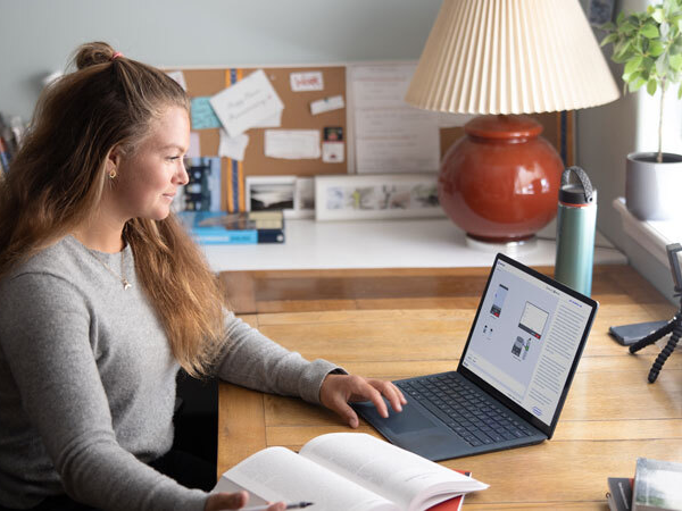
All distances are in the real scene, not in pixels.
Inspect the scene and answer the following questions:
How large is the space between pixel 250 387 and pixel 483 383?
37 centimetres

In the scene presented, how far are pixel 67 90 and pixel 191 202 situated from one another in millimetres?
1151

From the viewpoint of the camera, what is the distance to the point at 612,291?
1.90m

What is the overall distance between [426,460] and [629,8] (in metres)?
1.33

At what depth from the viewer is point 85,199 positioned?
1291 millimetres

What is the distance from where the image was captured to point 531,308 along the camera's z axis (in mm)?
1379

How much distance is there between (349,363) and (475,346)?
218mm

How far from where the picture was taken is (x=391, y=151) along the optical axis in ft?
8.11

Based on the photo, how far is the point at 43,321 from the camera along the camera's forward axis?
3.90 ft

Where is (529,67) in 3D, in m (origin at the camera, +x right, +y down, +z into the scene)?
(0.40, -0.40, 1.96)

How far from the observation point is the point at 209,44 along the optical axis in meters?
2.39

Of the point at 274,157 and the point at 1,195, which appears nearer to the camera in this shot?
the point at 1,195

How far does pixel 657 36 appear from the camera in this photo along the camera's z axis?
174cm

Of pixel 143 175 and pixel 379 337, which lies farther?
pixel 379 337

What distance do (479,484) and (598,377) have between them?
1.39ft

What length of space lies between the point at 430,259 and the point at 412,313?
0.37m

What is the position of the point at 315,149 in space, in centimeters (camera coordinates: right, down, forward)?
(-7, -28, 246)

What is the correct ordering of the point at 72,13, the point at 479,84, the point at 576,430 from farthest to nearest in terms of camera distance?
the point at 72,13 > the point at 479,84 > the point at 576,430

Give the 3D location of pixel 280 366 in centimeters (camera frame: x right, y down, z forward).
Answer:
(-10, 18, 146)

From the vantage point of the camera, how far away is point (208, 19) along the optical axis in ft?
7.79

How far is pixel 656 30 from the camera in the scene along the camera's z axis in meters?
1.73

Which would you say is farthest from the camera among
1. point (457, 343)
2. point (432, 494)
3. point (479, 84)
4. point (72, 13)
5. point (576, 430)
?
point (72, 13)

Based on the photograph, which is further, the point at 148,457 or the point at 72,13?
the point at 72,13
